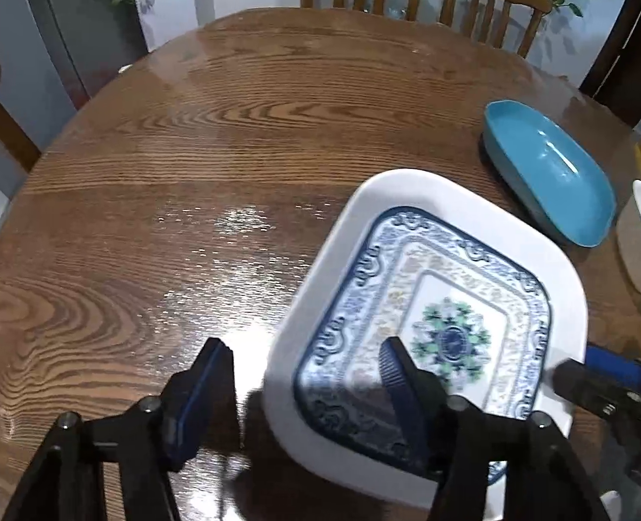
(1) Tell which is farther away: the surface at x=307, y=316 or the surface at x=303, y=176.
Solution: surface at x=303, y=176
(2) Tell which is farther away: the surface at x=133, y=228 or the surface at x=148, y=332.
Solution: surface at x=133, y=228
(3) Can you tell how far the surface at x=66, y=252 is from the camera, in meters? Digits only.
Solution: 0.135
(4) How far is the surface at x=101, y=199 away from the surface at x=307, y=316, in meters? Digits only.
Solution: 0.149
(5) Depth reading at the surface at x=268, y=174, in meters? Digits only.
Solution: 0.166
